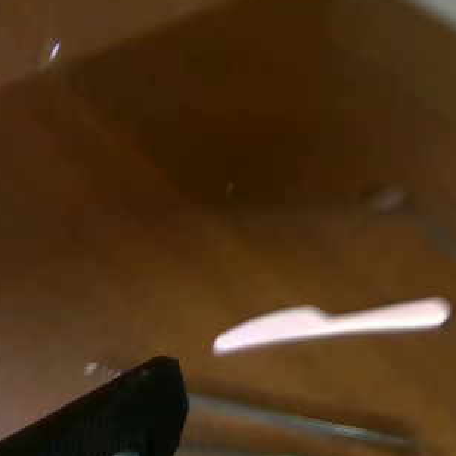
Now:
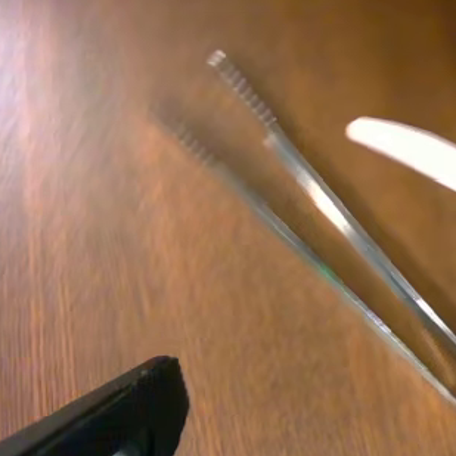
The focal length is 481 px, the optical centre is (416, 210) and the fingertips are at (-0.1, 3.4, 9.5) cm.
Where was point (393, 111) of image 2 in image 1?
[238, 316]
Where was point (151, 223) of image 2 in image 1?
out of view
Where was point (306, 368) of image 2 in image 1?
out of view
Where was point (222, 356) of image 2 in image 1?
out of view
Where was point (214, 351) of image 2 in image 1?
out of view
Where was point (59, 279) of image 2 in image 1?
out of view
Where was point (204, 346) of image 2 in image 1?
out of view
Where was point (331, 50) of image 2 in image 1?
[171, 307]
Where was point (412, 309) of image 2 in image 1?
[335, 437]
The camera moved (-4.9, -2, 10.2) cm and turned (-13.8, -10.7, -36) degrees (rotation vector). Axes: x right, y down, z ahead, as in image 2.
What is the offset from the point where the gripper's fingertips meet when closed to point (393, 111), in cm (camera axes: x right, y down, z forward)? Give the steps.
In image 1: (238, 316)
Lens distortion: small
Corrected for the turn = (238, 316) rotated by (13.8, 10.7, 36) degrees = (338, 112)
Shift in x = 338 - 393 = -55 px
Pixels from centre = 338 - 416 = -78 px
Depth = (focal length · move right - pixels from centre · move ahead) / shift = (481 · (-4.9) - (-78) · 10.2) / (-55) = (-2356.9 - (-795.6)) / (-55) = -1561.3 / (-55) = 28.4 cm
Right of the camera = (x - centre x) · depth / focal length = (393 - 416) · 28.4 / 481 = -1.4 cm
Down from the camera = (y - centre y) · depth / focal length = (111 - 210) · 28.4 / 481 = -5.8 cm
From the fingertips = (right, down, depth) - fingertips = (-1.4, -5.8, 28.4) - (-0.1, 3.4, 9.5) = (-1.3, -9.2, 18.9) cm
Between the fingers? no
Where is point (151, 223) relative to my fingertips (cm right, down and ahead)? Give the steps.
In image 1: out of view, so can't triangulate
Depth by eye ≈ 22.8 cm
Right of the camera = (x - centre x) · depth / focal length = (151 - 416) · 22.8 / 481 = -12.6 cm
Down from the camera = (y - centre y) · depth / focal length = (223 - 210) · 22.8 / 481 = 0.6 cm
From the fingertips = (right, down, depth) - fingertips = (-12.6, 0.6, 22.8) - (-0.1, 3.4, 9.5) = (-12.5, -2.8, 13.3) cm
Between the fingers? no
